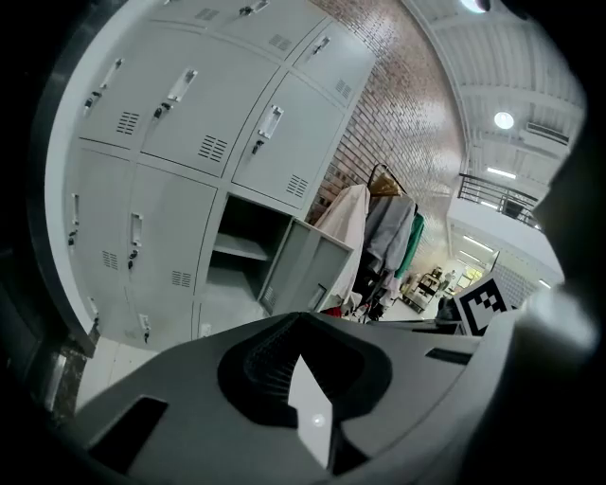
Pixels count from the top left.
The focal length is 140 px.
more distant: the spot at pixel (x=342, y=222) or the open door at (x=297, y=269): the spot at pixel (x=342, y=222)
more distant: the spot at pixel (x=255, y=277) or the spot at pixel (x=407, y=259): the spot at pixel (x=407, y=259)
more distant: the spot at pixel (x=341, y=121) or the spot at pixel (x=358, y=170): the spot at pixel (x=358, y=170)
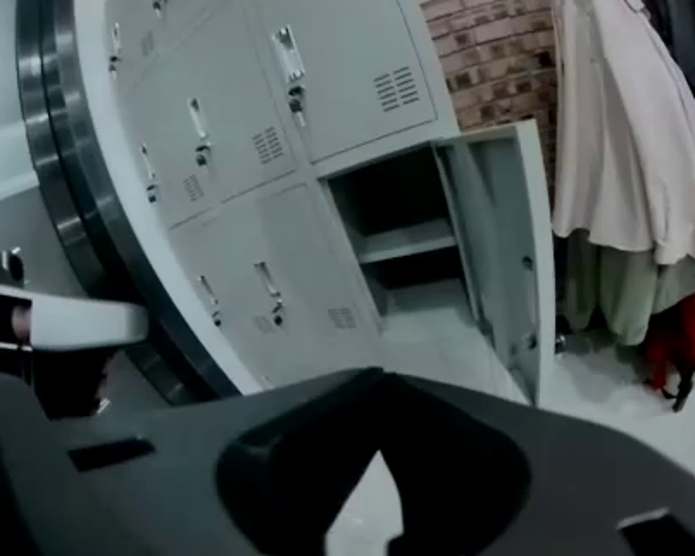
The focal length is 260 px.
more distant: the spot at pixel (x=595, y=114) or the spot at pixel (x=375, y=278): the spot at pixel (x=375, y=278)
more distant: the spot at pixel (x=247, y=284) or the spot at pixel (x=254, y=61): the spot at pixel (x=247, y=284)
